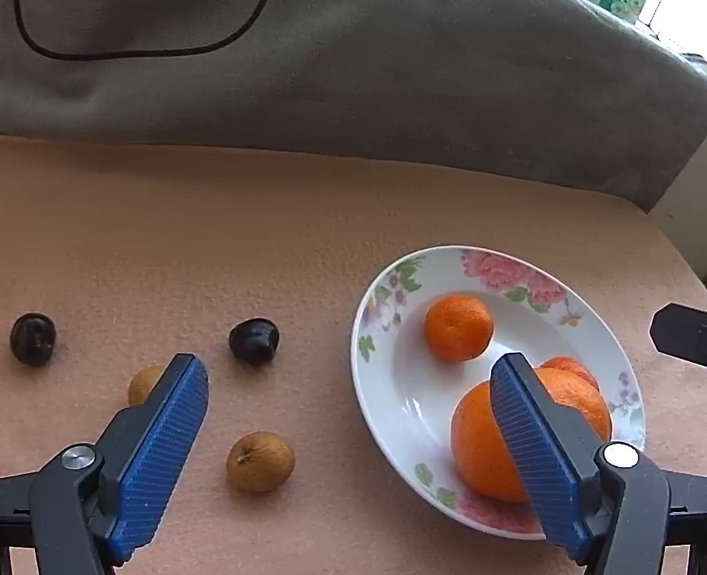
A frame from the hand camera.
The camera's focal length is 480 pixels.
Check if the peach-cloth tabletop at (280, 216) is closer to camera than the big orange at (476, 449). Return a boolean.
false
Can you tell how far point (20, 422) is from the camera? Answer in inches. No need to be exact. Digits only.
7
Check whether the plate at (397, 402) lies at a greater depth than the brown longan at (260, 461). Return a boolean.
true
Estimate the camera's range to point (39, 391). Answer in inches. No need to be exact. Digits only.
7
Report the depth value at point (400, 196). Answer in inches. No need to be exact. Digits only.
14
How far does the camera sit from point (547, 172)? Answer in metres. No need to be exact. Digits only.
0.42
